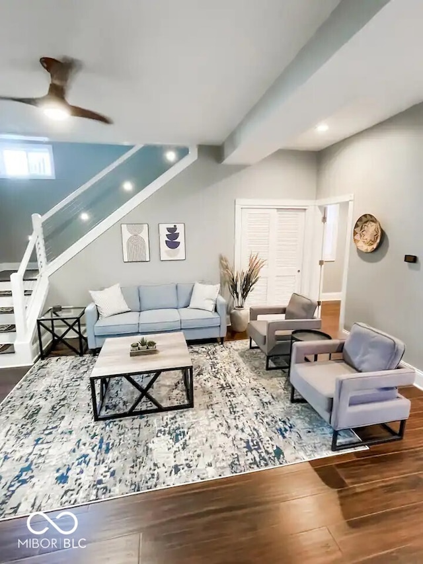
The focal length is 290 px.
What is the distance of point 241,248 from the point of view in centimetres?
524

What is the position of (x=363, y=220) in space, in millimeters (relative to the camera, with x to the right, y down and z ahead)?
(2140, -867, 4098)

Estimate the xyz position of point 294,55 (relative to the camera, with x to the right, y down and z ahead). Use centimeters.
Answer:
(63, -171, 220)

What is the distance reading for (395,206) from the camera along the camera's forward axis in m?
3.61

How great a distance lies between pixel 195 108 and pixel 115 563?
3798mm

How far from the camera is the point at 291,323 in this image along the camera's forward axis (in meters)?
3.58

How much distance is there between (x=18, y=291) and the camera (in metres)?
3.80

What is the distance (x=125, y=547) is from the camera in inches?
64.1

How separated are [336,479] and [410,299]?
7.60 ft

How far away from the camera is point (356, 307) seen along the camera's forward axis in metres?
4.35

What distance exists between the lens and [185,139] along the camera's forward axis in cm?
443

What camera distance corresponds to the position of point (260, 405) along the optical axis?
2893mm

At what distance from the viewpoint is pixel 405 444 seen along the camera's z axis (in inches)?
93.9

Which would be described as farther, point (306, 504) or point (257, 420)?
point (257, 420)

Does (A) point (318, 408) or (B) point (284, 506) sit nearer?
(B) point (284, 506)

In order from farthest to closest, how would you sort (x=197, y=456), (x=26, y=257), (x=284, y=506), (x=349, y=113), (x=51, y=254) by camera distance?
1. (x=51, y=254)
2. (x=26, y=257)
3. (x=349, y=113)
4. (x=197, y=456)
5. (x=284, y=506)

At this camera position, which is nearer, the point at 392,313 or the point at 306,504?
the point at 306,504

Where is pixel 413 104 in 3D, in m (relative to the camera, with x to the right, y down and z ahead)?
(2.23, -1.97, 3.21)

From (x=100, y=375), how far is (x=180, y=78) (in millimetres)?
2706

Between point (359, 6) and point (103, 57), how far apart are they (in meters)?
1.76

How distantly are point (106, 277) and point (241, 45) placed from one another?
12.3 feet

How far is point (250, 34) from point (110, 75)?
123 centimetres

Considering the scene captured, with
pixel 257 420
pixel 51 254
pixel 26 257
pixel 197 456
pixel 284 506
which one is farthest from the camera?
pixel 51 254
